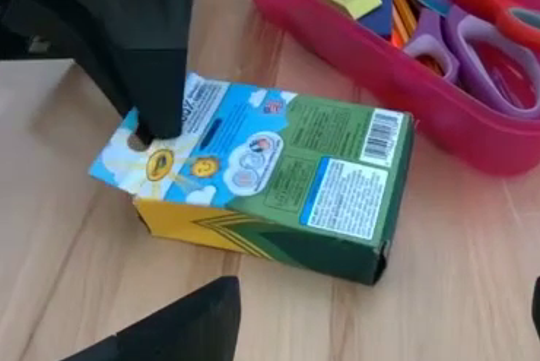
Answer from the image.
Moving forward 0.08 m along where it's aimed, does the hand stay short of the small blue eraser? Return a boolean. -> true
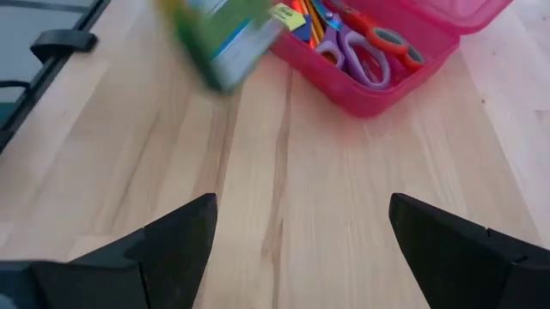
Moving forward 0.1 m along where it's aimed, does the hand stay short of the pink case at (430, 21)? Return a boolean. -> true
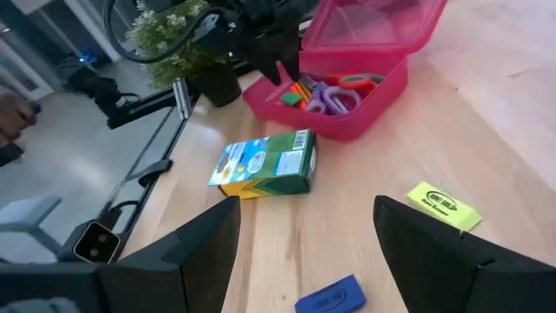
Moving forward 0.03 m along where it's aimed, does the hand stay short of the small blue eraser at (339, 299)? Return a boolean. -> true
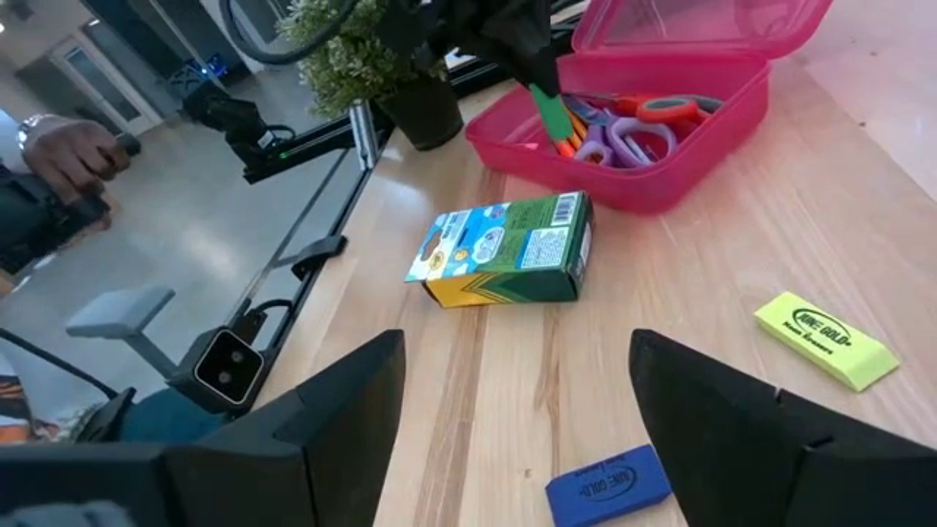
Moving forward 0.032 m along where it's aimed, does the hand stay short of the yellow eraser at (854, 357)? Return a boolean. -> true
